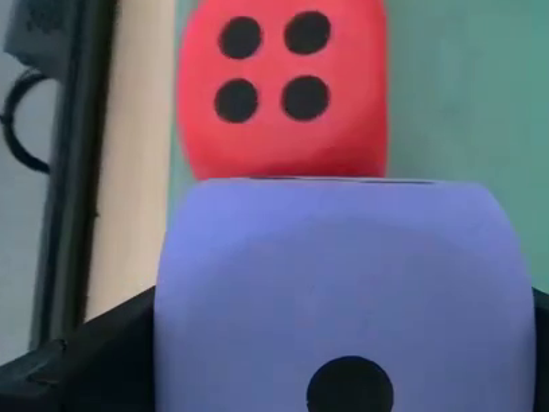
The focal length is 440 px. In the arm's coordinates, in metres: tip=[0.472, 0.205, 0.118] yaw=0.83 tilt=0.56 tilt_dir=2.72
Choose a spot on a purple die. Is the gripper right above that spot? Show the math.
Purple die: pixel (347, 329)
Spot straight below the gripper: (338, 296)
Gap right in the image: about 0.005 m
Gap up in the image: about -0.005 m
Image right, in the arm's axes = (cos(yaw), sin(yaw)) = (cos(0.83), sin(0.83)) = (0.675, 0.738)
Image up, in the arm's axes = (-sin(yaw), cos(yaw)) = (-0.738, 0.675)
Move = gap right * image right + gap up * image up = 0.005 * (0.675, 0.738) + (-0.005) * (-0.738, 0.675) = (0.007, 0.000) m
Goal = tip + move = (0.472, 0.205) + (0.007, 0.000) = (0.479, 0.205) m
Distance to move = sqrt(0.007^2 + 0.000^2) = 0.007 m
Lined up (within 0.02 m)? 0.007 < 0.02, so yes
